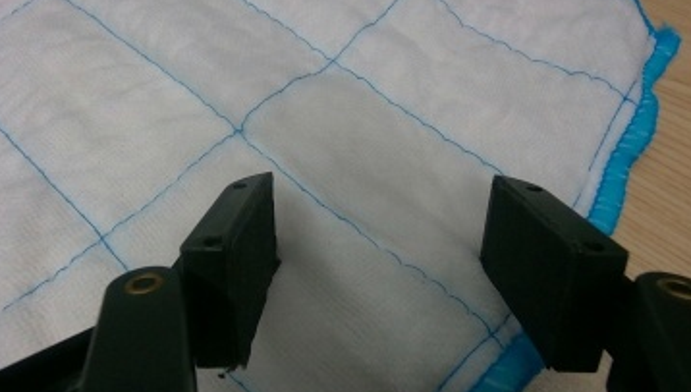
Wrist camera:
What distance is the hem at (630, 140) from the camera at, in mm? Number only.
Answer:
129
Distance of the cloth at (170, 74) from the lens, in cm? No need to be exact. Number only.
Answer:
13
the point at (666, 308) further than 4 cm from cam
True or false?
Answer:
true
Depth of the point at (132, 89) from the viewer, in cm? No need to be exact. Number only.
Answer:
13
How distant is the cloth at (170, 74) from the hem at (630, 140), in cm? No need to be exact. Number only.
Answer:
15
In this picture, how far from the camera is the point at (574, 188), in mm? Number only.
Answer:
120
